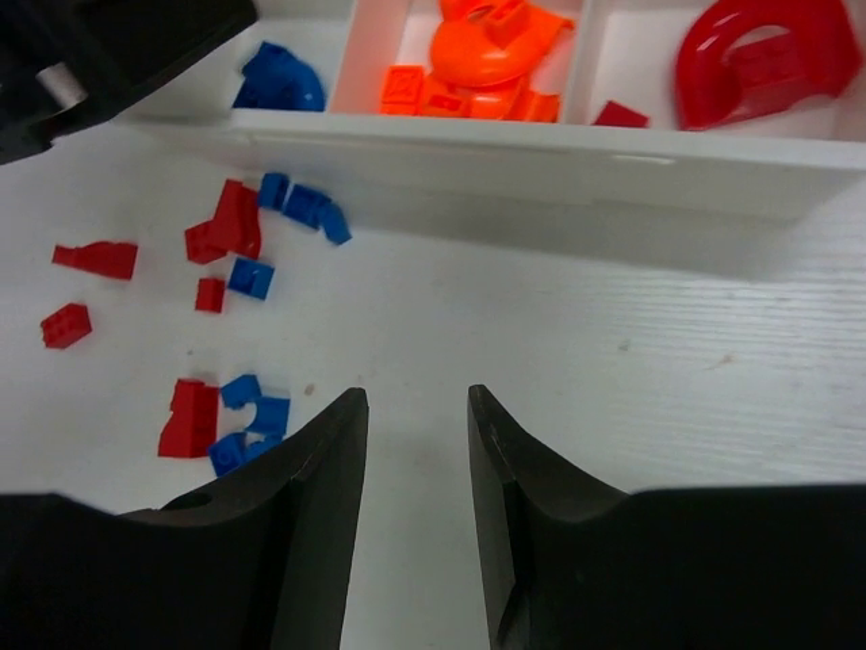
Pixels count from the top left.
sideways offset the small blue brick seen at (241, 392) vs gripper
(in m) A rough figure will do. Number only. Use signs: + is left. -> 0.08
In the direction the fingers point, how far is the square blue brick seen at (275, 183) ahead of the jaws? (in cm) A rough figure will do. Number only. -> 13
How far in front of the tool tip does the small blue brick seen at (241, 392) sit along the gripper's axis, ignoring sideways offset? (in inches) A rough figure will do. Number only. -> 2
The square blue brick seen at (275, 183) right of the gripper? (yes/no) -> no
